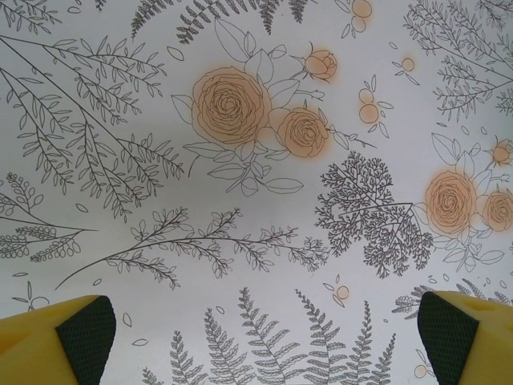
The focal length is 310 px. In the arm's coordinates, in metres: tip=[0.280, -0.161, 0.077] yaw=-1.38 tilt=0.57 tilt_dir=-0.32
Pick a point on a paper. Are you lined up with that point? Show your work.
Paper: at (260, 172)
Spot straight below the gripper: (225, 267)
Gap right in the image ≈ 0.019 m
Gap up in the image ≈ 0.047 m
Image right, in the arm's axes = (cos(yaw), sin(yaw)) = (cos(-1.38), sin(-1.38)) = (0.190, -0.982)
Image up, in the arm's axes = (-sin(yaw), cos(yaw)) = (0.982, 0.190)
Move = gap right × image right + gap up × image up = 0.019 × (0.190, -0.982) + 0.047 × (0.982, 0.190) = (0.050, -0.010) m
New position = tip + move = (0.280, -0.161) + (0.050, -0.010) = (0.330, -0.171) m
Length of the move = √(0.050² + (-0.010)²) = 0.051 m
Lined up (within 0.02 m)? 0.051 ≥ 0.02, so no
